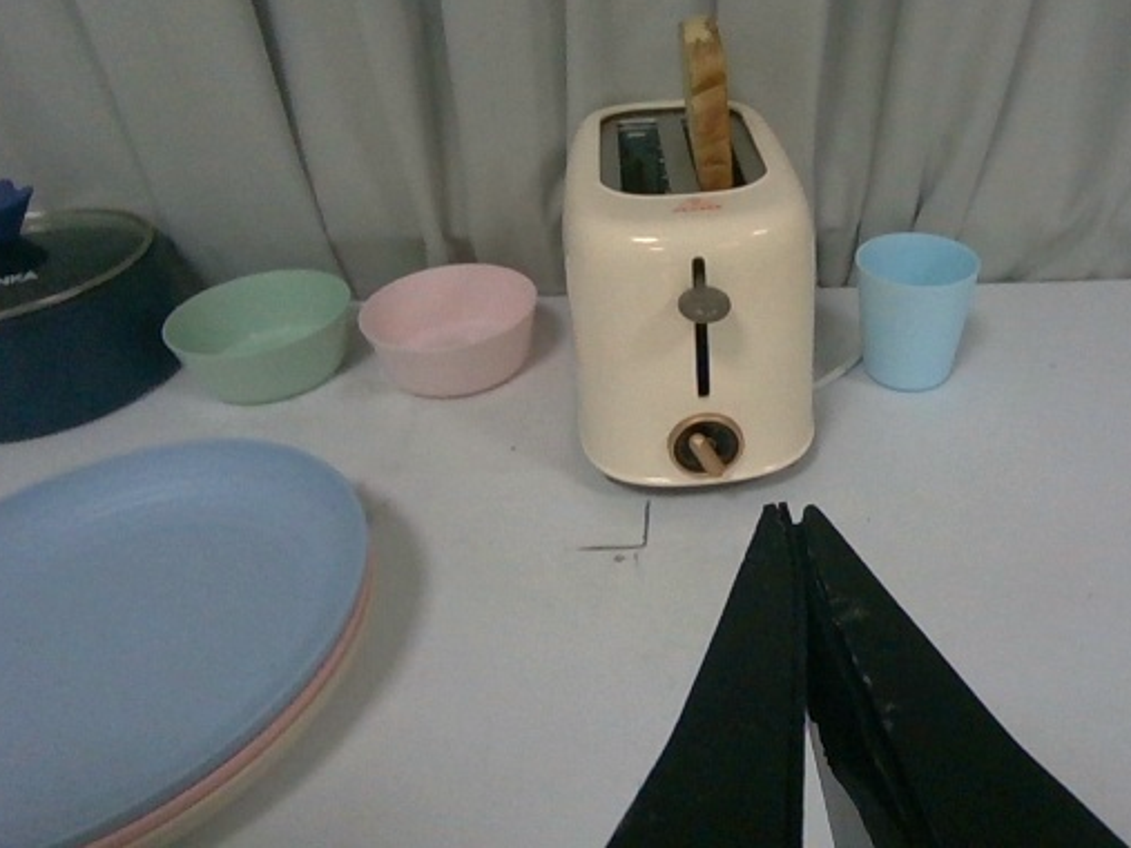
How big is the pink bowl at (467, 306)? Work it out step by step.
True size ~ 11.3 cm
Opposite edges: (362, 330), (529, 330)
Size in the image = 529 - 362 = 167 px
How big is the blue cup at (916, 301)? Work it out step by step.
True size ~ 10.6 cm
Opposite edges: (916, 233), (916, 389)
Size in the image = 389 - 233 = 156 px
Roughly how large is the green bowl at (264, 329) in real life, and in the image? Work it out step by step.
True size ~ 11.7 cm
Opposite edges: (163, 336), (346, 336)
Size in the image = 346 - 163 = 183 px
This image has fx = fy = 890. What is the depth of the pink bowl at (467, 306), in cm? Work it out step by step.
Depth = focal length * true size / size in the image = 890 * 11.3 / 167 = 60.2 cm
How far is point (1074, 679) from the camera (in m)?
0.387
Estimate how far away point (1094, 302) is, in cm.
67.2
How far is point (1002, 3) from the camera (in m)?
0.555
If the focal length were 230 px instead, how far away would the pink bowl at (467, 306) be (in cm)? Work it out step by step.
Depth = focal length * true size / size in the image = 230 * 11.3 / 167 = 15.6 cm
